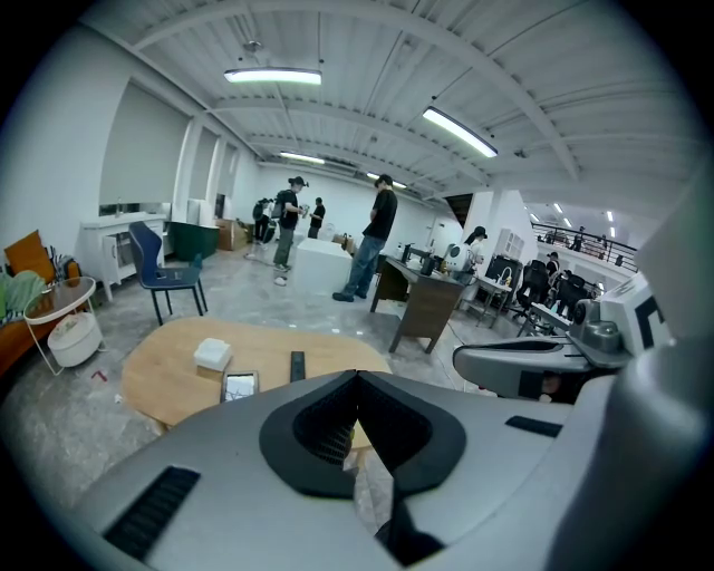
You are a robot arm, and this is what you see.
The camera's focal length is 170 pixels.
Looking through the camera, pixel 408,234 is about 510 cm away.
Out of pixel 351,197 and pixel 239,200, the one further from the camera is pixel 351,197.
The image puts pixel 482,378 at a depth of 11 cm.
From the camera's viewpoint, the closer of pixel 212,249 and pixel 472,211 is pixel 212,249.
From the look of it, pixel 218,181 is 287 cm from the camera.
